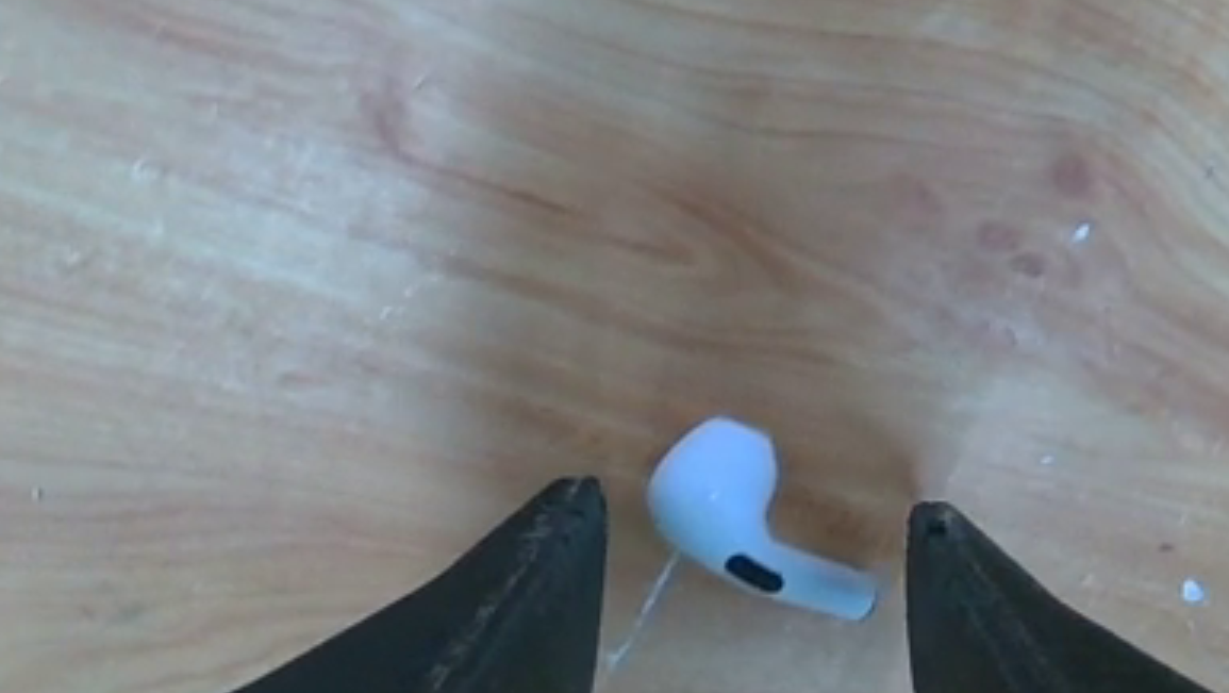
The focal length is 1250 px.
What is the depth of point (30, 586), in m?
0.148
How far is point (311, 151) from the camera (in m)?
0.137
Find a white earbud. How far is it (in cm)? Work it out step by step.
Location: (713, 483)
Endpoints: (680, 440), (804, 606)
Size in the image = sqrt((804 - 680)^2 + (606 - 440)^2) = 207 px
Actual size ≈ 2.6 cm
Distance from the camera = focal length * actual size / size in the image = 1250 * 2.6 / 207 = 15.7 cm
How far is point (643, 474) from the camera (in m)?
0.151
